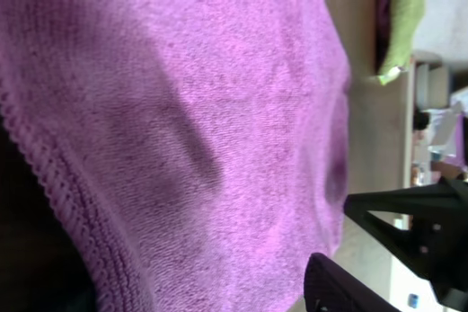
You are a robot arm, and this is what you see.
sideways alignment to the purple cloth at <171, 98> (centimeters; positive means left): 1.6
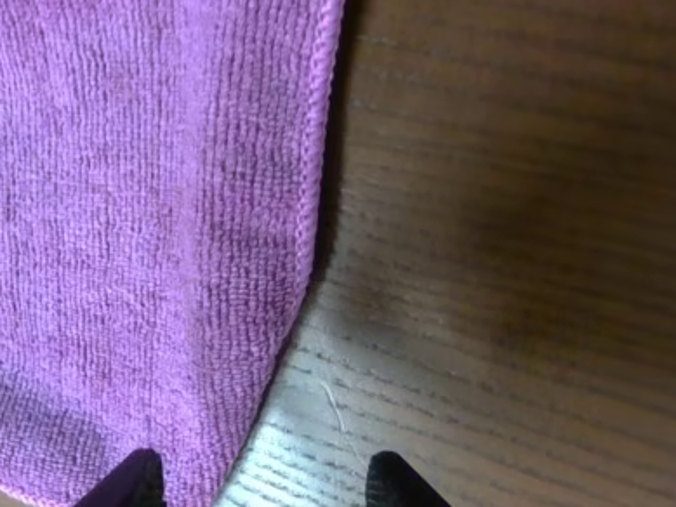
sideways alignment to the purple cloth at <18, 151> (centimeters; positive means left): 6.0
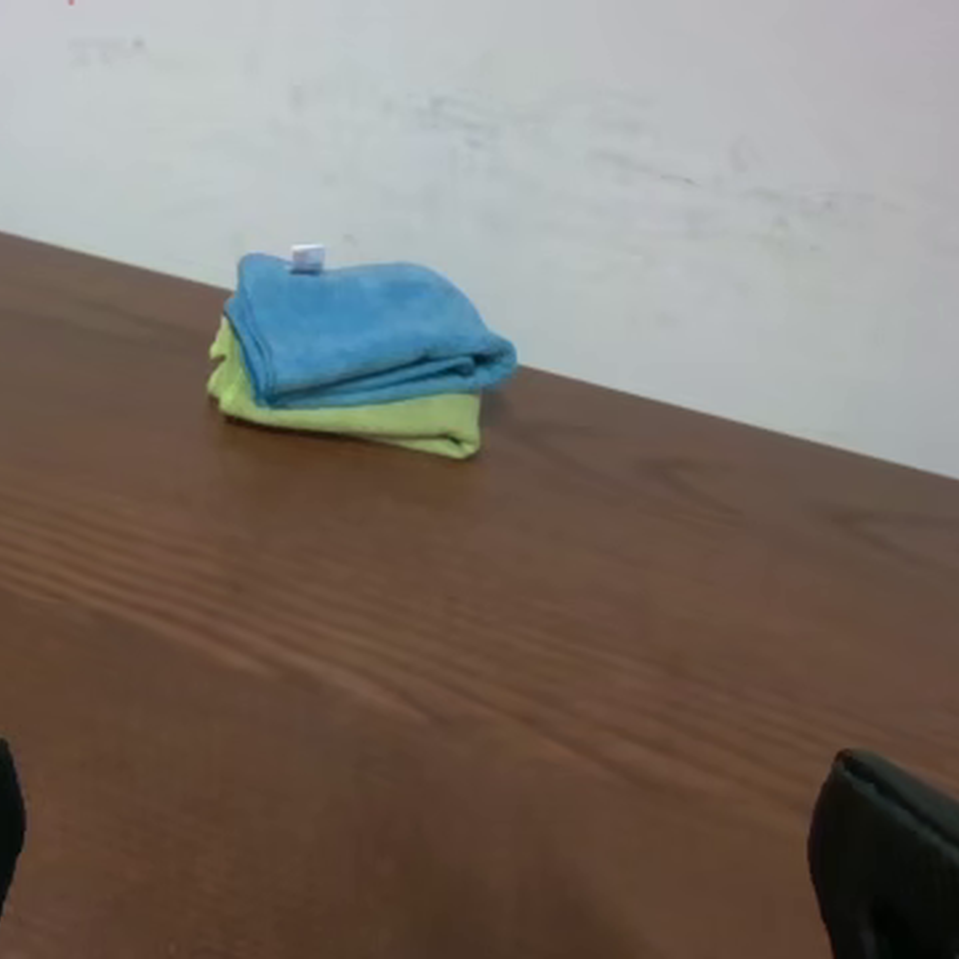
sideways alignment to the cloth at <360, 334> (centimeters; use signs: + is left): 3.0
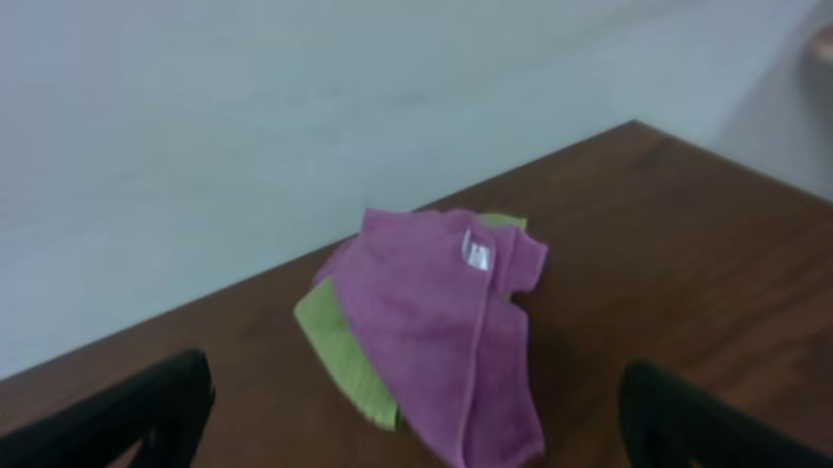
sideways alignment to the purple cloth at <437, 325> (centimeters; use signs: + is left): -1.8
